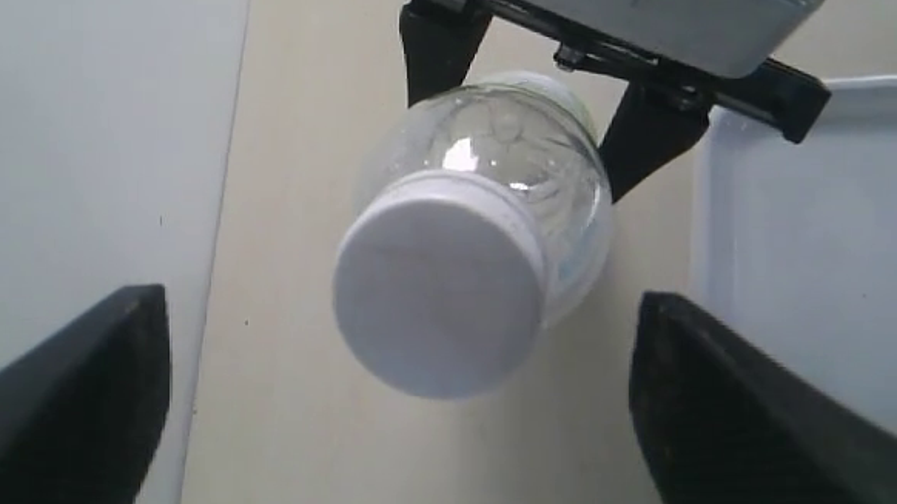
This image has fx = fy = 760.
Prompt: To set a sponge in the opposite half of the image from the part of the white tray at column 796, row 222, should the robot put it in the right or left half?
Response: Left.

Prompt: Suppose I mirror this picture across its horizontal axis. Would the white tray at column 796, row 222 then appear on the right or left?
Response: Right.

